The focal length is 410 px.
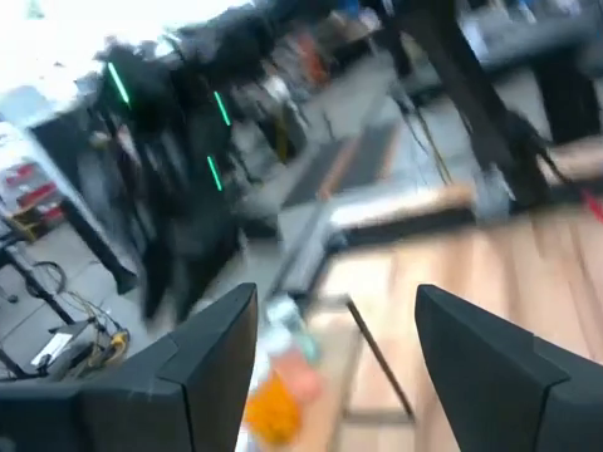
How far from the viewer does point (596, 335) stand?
0.422 m

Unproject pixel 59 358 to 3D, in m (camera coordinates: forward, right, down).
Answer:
(2.766, -1.664, 0.912)

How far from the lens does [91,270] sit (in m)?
3.832

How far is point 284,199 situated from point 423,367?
3234 mm

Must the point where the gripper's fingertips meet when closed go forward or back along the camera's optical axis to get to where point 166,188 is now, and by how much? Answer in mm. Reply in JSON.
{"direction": "forward", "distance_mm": 206}

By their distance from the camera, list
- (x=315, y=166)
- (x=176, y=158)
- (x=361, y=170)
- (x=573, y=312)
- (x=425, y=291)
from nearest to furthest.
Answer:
(x=425, y=291)
(x=176, y=158)
(x=573, y=312)
(x=361, y=170)
(x=315, y=166)

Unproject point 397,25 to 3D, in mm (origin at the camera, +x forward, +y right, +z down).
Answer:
(486, 115, -239)

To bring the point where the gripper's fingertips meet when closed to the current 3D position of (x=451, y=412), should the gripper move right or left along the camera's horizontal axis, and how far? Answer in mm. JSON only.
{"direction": "right", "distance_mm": 22}

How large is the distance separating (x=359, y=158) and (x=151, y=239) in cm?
338.8

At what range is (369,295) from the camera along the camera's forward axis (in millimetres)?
656

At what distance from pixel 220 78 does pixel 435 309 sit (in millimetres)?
297

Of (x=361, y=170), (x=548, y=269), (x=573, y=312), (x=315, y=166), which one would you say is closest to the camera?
(x=573, y=312)

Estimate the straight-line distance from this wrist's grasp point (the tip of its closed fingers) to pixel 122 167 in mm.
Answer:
249

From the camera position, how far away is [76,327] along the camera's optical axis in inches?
119.10

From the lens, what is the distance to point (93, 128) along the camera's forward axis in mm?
309

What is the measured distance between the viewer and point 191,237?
29.7 centimetres

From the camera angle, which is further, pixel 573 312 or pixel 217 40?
pixel 573 312

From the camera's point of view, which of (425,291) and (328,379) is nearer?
(425,291)

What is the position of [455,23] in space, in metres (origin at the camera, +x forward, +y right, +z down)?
(0.469, 0.178, -0.235)

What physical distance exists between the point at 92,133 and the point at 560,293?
0.527 m

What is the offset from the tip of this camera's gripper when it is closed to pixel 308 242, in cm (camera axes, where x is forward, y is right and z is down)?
(266.8, 3.7, 9.5)

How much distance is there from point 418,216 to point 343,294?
21.7 cm

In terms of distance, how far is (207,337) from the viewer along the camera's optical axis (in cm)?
7.4

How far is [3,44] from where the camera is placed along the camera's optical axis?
12.516ft

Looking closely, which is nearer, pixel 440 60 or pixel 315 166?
pixel 440 60

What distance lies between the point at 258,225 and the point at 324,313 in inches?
16.03

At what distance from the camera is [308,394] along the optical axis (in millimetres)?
343
